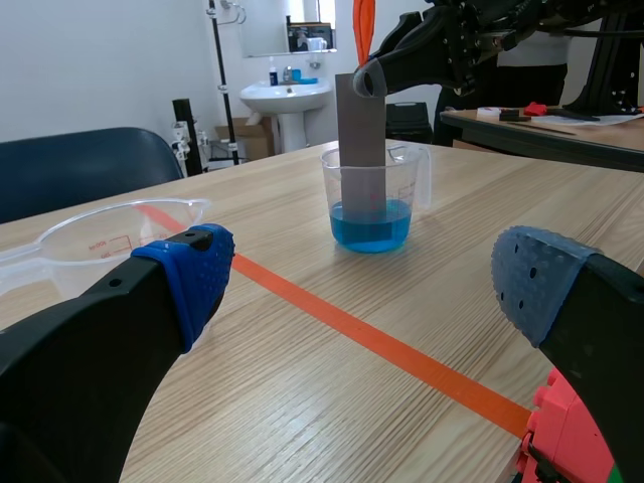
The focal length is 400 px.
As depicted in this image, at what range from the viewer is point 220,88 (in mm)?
1706

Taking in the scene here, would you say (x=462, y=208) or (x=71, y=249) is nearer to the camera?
(x=71, y=249)

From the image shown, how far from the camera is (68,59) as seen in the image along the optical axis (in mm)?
1869

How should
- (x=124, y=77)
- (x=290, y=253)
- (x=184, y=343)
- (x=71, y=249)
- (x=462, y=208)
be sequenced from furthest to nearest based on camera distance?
(x=124, y=77), (x=462, y=208), (x=290, y=253), (x=71, y=249), (x=184, y=343)

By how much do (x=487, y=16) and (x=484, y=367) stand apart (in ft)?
0.74

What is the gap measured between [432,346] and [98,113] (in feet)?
7.51

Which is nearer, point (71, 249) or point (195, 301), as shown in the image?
point (195, 301)

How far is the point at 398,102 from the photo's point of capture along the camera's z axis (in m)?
2.59

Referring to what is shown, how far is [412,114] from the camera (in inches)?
98.44

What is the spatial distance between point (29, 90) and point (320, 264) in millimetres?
2109

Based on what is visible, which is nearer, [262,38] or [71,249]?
[71,249]

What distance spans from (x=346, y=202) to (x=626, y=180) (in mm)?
437

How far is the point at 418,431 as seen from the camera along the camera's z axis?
0.20 meters

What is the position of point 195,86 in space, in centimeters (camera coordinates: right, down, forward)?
(-78.6, -98.7, 238.5)

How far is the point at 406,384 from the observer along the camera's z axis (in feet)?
0.73

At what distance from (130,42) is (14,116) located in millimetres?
670

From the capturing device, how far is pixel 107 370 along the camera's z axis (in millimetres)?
73

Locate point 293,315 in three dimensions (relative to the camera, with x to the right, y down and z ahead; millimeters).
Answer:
(-24, 49, 291)

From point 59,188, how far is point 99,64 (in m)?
1.69

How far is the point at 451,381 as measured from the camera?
0.732 ft

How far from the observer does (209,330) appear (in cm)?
27.7

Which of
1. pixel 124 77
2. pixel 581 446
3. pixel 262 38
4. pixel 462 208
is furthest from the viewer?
pixel 262 38

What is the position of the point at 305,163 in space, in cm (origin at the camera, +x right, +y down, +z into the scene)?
(-3.6, -15.1, 70.5)
